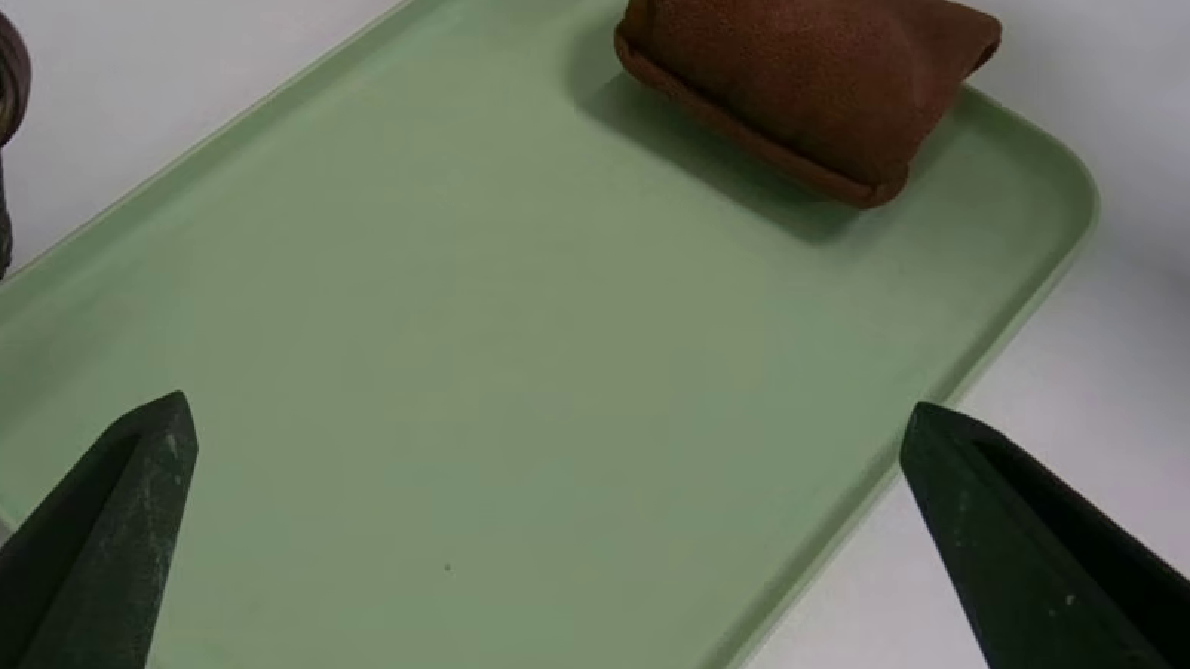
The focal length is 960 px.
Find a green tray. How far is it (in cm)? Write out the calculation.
Pixel: (555, 359)
Endpoints: (235, 121), (792, 597)
Size in pixels = √((792 - 235)² + (597 - 121)²) = 733 px
Actual size ≈ 27.1 cm
Depth = focal length · actual size / size in pixels = 960 · 27.1 / 733 = 35.5 cm
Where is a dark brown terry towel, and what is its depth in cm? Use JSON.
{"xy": [812, 55], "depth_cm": 32.7}
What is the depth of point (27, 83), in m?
0.272
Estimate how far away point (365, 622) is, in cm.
30.0
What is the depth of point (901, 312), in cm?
35.1
